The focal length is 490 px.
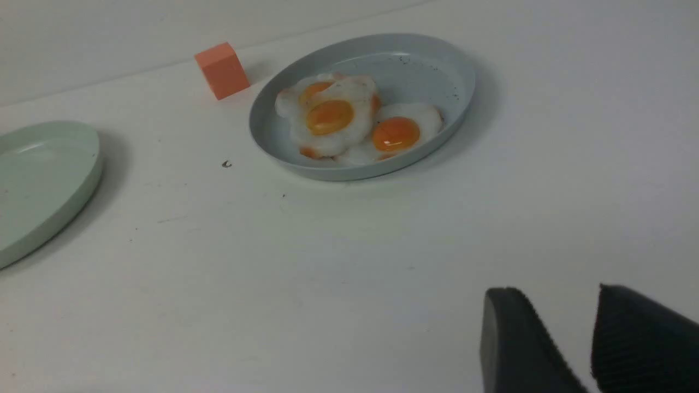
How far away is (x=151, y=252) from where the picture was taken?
0.352 metres

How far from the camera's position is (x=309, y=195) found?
359mm

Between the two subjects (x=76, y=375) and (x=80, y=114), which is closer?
(x=76, y=375)

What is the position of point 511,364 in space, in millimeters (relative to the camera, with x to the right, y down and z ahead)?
(26, 27, 85)

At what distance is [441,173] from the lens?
1.126ft

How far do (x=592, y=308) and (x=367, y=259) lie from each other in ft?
0.414

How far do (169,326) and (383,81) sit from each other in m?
0.268

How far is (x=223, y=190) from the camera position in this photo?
38.4 centimetres

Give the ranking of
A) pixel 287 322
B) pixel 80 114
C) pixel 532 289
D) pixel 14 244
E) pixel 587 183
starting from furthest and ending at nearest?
pixel 80 114, pixel 14 244, pixel 587 183, pixel 287 322, pixel 532 289

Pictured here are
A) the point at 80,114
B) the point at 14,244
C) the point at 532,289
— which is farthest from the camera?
the point at 80,114

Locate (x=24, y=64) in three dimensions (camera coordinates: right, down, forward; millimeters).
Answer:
(-375, -158, 555)

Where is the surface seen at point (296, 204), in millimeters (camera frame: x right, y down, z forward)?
(-46, 0, 354)

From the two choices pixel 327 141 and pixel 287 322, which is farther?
pixel 327 141

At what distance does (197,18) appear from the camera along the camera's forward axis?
0.532 metres

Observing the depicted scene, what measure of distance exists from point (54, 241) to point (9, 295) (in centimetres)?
5.0

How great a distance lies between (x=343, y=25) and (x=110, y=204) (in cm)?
30.3

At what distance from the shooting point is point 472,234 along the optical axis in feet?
0.984

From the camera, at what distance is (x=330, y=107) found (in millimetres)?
395

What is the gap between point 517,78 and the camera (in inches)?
15.90

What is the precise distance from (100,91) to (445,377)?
50.7 centimetres

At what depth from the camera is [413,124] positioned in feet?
1.220

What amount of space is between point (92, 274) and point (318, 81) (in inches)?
9.49

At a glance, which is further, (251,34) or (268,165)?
(251,34)
